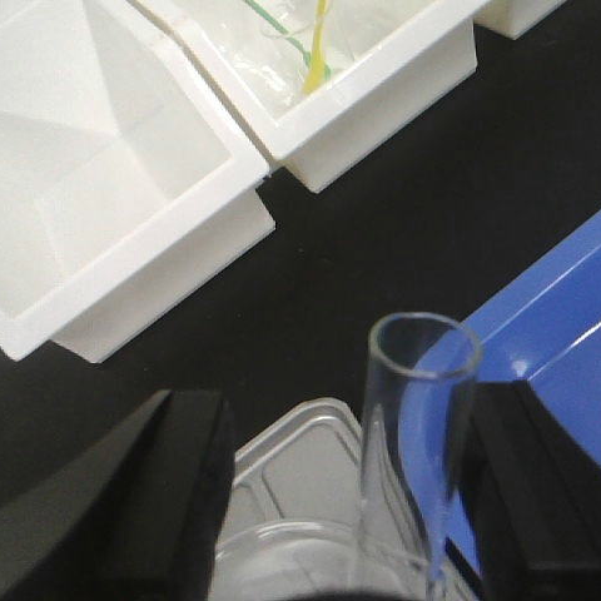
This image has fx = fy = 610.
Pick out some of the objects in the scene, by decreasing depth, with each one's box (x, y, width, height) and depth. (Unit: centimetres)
yellow plastic object: [303, 0, 24, 94]; 40.7 cm
white plastic bin: [133, 0, 352, 192]; 32.3 cm

